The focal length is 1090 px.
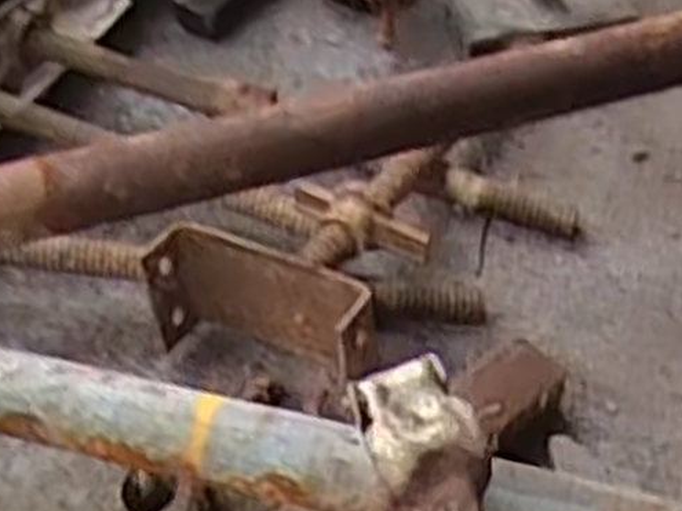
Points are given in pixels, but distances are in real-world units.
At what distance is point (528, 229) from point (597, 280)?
0.065m

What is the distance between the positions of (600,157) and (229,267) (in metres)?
0.342

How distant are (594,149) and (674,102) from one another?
2.94 inches

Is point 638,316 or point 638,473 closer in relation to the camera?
point 638,473

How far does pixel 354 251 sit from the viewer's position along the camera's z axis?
0.767 metres

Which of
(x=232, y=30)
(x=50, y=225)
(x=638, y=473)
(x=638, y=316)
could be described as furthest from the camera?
(x=232, y=30)

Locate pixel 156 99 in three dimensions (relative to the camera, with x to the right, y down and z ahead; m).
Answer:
(-0.161, -0.136, 0.940)

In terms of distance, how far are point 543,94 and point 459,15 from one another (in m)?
0.331

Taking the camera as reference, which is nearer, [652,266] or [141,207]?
[141,207]

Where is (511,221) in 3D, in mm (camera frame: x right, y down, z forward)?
(132, -27, 845)

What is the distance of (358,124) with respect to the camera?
0.644 m

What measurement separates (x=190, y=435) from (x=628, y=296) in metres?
0.380

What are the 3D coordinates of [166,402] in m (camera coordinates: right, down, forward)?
(-0.094, 0.079, 0.583)

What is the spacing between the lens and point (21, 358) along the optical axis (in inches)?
23.62

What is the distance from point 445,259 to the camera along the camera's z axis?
0.832 m

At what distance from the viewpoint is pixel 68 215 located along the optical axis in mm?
628

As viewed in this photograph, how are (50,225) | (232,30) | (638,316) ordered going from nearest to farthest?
(50,225) < (638,316) < (232,30)

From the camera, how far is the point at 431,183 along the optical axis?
844mm

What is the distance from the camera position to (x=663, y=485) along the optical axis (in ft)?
2.324

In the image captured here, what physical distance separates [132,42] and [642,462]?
59.3cm

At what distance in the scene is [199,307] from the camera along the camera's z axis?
78.8cm

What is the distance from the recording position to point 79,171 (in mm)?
619

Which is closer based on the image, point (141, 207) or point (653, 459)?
point (141, 207)
